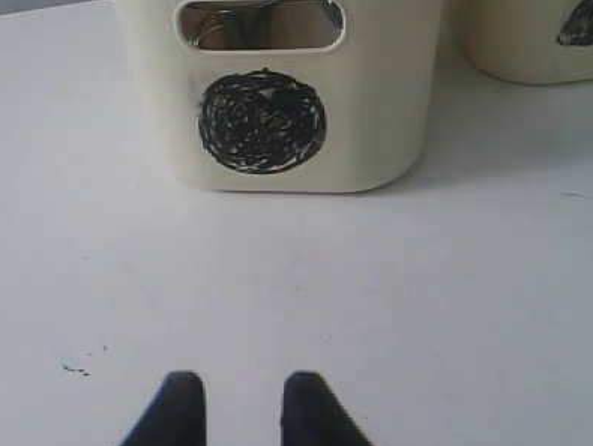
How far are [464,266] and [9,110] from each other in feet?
1.191

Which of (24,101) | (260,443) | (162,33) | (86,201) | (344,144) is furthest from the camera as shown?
(24,101)

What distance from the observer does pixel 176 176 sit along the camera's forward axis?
448mm

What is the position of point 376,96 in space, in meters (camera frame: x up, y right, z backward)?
(0.065, 0.041, -0.386)

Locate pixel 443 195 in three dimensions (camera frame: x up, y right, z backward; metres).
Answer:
(0.016, 0.085, -0.438)

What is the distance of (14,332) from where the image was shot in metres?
0.365

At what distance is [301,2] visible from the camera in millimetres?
381

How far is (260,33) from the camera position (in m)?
0.395

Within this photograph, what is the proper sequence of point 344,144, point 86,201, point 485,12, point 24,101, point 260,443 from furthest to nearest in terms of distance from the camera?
1. point 24,101
2. point 485,12
3. point 86,201
4. point 344,144
5. point 260,443

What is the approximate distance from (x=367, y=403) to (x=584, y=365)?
0.096m

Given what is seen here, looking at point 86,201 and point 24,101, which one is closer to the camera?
point 86,201

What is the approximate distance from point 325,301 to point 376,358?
44 millimetres

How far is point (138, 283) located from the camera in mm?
391

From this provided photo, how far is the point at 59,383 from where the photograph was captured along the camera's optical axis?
33.8 centimetres

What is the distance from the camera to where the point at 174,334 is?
1.180 ft

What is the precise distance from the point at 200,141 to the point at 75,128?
155 millimetres

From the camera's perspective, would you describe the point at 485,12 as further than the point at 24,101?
No

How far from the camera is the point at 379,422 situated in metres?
0.315

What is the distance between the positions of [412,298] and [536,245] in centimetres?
7.7

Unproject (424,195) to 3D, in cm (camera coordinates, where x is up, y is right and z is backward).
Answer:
(1.6, 7.4, -43.9)

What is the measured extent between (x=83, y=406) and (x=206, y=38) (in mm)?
193

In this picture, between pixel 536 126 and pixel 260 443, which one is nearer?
pixel 260 443

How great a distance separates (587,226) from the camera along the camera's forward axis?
410mm
